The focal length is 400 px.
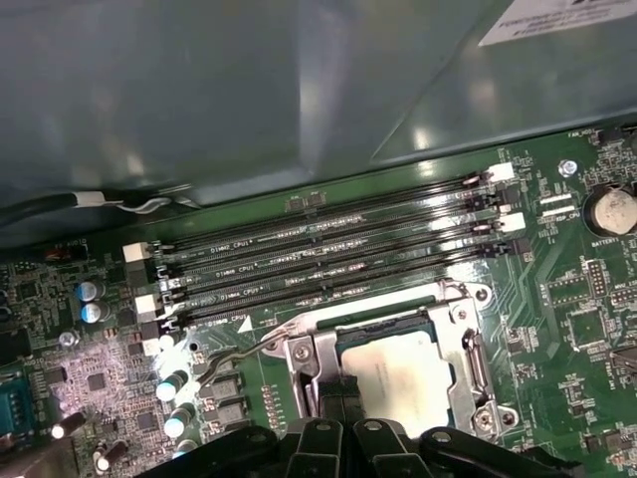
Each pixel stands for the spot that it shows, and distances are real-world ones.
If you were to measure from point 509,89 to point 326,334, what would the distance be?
4.30 inches

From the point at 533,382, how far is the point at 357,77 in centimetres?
16.2

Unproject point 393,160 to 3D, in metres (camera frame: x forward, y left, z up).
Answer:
(0.165, -0.032, 0.034)

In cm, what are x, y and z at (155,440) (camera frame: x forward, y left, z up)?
(16.5, 6.8, -8.3)

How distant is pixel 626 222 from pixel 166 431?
214 mm

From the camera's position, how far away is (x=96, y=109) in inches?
2.78

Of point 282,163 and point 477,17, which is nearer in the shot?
point 477,17

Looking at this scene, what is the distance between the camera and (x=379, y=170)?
0.560 feet

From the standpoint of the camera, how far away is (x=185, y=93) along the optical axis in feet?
0.23

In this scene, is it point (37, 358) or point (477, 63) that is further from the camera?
point (37, 358)

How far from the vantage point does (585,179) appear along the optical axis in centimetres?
17.7

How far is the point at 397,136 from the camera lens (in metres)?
0.13

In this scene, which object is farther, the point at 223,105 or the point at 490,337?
the point at 490,337

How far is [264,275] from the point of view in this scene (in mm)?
168

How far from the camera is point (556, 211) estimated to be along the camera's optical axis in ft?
0.58

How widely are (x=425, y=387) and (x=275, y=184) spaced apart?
10.6cm

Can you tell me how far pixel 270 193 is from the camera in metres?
0.17

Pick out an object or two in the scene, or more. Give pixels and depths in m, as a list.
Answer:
- cpu cover (467, 353): 0.167 m
